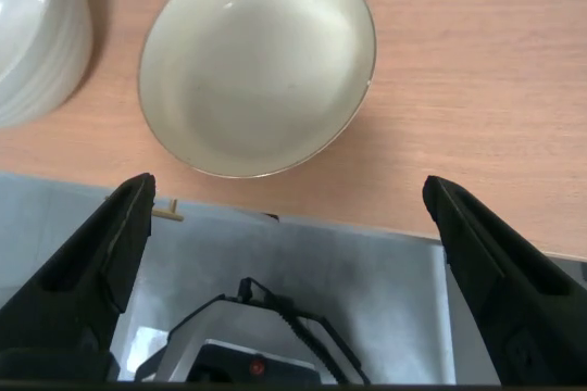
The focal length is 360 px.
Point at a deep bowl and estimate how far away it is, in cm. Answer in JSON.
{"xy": [1, 54], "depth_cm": 28.2}
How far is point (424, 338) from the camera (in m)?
0.857
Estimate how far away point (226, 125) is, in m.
0.240
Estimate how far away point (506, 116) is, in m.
0.201
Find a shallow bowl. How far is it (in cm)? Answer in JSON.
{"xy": [257, 80], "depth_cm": 24.2}
